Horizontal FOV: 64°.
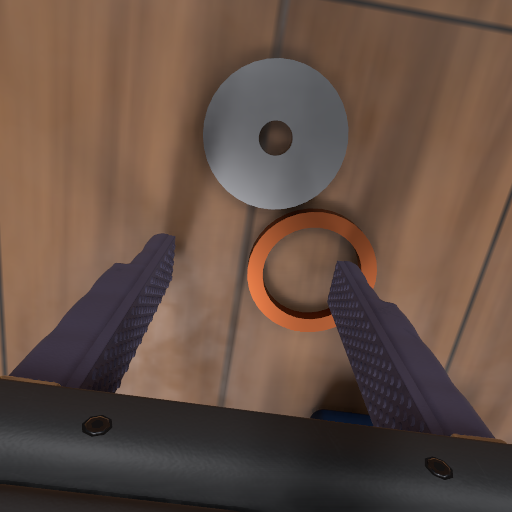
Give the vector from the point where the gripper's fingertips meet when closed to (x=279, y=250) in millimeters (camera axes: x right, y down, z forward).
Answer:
(14, -10, 10)

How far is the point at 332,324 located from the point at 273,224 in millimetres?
65

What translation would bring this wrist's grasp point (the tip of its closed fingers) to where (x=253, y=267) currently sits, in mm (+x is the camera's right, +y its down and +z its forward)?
(0, -1, 5)

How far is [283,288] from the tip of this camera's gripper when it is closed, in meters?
0.027

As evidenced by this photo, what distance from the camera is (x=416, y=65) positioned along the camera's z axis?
18.8cm

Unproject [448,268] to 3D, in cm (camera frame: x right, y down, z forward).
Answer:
(10.5, 0.7, 22.2)

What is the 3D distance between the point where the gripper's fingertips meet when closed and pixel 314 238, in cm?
3.7

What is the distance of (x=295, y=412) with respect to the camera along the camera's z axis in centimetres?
25.4

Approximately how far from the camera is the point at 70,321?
115mm

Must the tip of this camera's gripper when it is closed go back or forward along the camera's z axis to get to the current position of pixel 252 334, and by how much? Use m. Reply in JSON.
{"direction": "forward", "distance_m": 0.027}

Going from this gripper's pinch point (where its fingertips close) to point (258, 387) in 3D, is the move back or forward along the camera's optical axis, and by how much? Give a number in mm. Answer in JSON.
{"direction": "forward", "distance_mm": 40}

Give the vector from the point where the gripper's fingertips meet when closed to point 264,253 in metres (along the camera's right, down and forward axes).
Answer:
(0.006, -0.008, 0.002)

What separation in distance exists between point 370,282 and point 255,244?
6.4cm

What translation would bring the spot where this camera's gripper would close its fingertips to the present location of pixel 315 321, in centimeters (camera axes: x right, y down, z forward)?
(3.4, 2.9, 1.6)

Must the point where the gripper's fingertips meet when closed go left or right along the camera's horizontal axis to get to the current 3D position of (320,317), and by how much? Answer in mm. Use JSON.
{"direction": "right", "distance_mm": 37}

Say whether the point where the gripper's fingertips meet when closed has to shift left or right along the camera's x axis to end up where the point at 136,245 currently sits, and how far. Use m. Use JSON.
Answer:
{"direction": "left", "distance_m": 0.062}

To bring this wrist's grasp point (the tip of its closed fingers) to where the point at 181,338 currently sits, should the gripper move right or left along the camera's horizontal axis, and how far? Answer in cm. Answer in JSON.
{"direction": "left", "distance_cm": 4.2}

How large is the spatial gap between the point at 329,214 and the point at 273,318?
0.064 metres

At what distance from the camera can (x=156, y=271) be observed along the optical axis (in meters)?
0.163

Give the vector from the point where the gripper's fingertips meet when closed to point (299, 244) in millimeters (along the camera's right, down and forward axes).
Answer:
(24, -13, 9)
